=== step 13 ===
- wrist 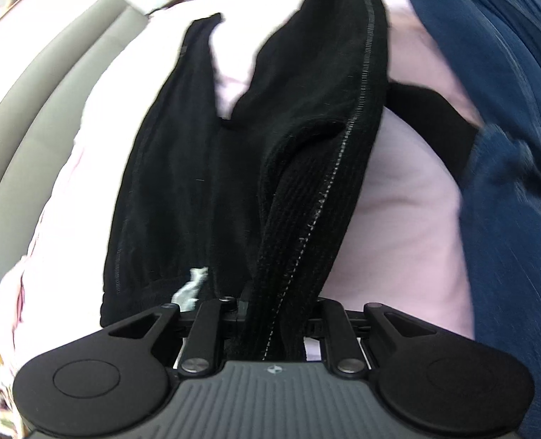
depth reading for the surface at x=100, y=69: 89 centimeters
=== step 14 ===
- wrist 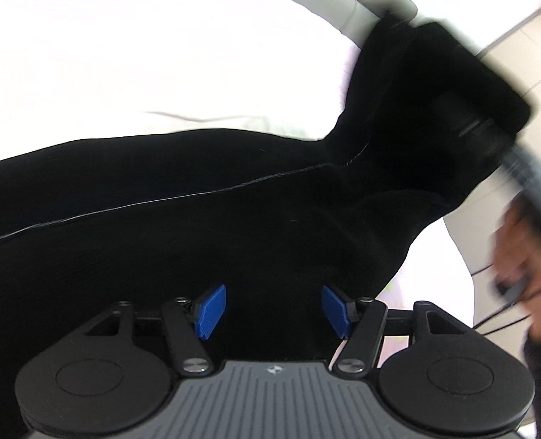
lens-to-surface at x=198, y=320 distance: 10 centimeters
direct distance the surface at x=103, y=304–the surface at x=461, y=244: 175 centimeters
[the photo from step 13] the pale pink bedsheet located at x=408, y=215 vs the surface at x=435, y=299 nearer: the surface at x=435, y=299
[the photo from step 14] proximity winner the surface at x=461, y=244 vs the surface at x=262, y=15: the surface at x=262, y=15
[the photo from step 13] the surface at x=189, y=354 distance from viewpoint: 7 centimeters
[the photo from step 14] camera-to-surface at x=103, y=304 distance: 14 centimeters
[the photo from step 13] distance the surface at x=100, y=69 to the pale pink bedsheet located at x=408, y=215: 135 centimeters
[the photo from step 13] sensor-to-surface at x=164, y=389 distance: 5 centimeters
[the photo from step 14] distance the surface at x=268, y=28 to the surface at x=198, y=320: 66 centimeters
